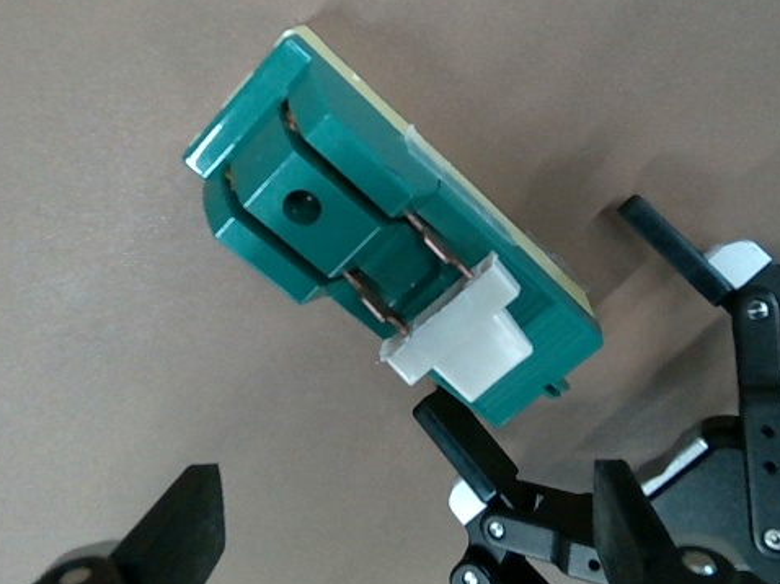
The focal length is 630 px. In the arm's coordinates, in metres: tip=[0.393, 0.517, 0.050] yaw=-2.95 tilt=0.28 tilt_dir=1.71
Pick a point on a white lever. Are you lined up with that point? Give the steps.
White lever: pixel (464, 340)
Going straight down, the gripper lands at: (416, 395)
Error right in the picture ≈ 0.014 m
Error up in the picture ≈ 0.036 m
Picture right, in the arm's axes = (cos(yaw), sin(yaw)) = (cos(-2.95), sin(-2.95)) = (-0.982, -0.190)
Picture up, in the arm's axes = (-sin(yaw), cos(yaw)) = (0.190, -0.982)
Move = error right · picture right + error up · picture up = 0.014 · (-0.982, -0.190) + 0.036 · (0.190, -0.982) = (-0.007, -0.038) m
Goal = tip + move = (0.393, 0.517) + (-0.007, -0.038) = (0.386, 0.479) m
Distance to move = √((-0.007)² + (-0.038)²) = 0.039 m
Lined up (within 0.02 m)? 0.039 ≥ 0.02, so no
